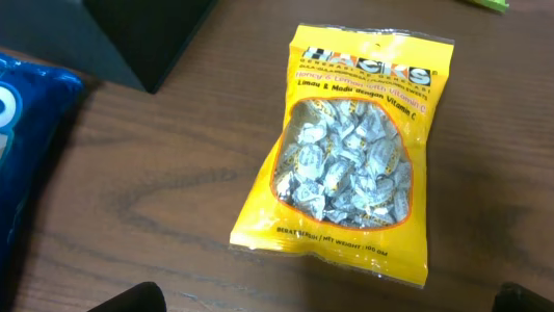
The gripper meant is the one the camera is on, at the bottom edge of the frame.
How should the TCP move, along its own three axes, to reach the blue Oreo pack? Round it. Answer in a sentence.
Shift 7 inches to the left, 2 inches up and 5 inches forward.

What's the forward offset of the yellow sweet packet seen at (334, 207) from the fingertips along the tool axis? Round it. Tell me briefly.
Something like 4 inches.

